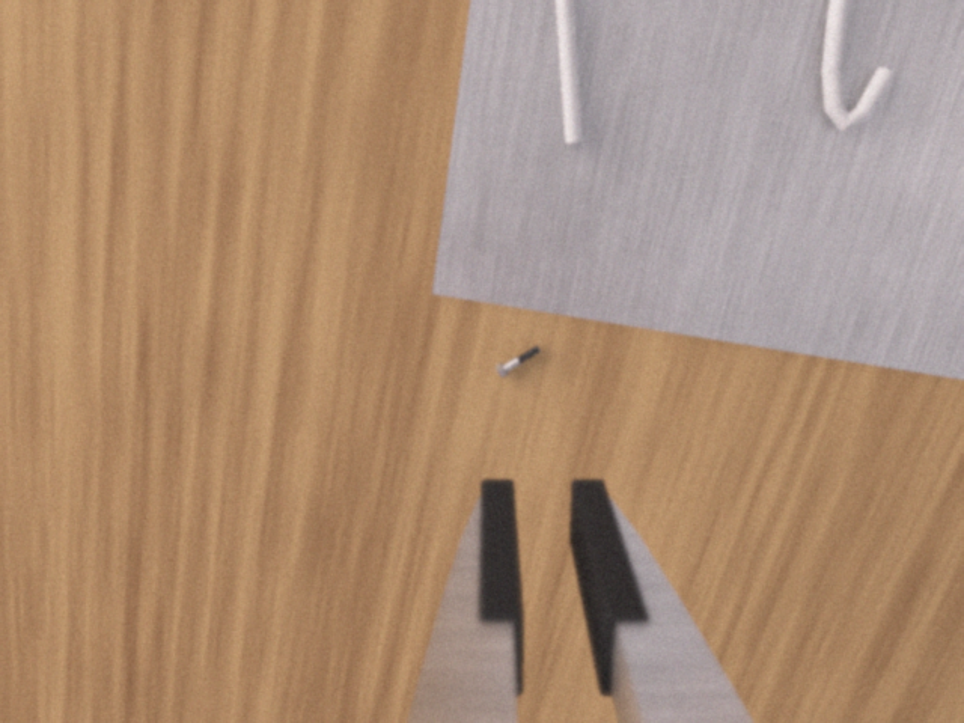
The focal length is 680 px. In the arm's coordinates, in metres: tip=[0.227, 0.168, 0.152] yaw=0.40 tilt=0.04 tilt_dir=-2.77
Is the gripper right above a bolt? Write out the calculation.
Bolt: pixel (517, 362)
Going straight down, the gripper lands at: (532, 342)
Error right in the picture ≈ -0.005 m
Error up in the picture ≈ -0.006 m
Picture right, in the arm's axes = (cos(yaw), sin(yaw)) = (cos(0.40), sin(0.40)) = (0.921, 0.389)
Picture up, in the arm's axes = (-sin(yaw), cos(yaw)) = (-0.389, 0.921)
Move = error right × picture right + error up × picture up = -0.005 × (0.921, 0.389) + (-0.006) × (-0.389, 0.921) = (-0.002, -0.007) m
Goal = tip + move = (0.227, 0.168) + (-0.002, -0.007) = (0.225, 0.161) m
Length of the move = √((-0.002)² + (-0.007)²) = 0.007 m
Lined up (within 0.02 m)? 0.007 < 0.02, so yes
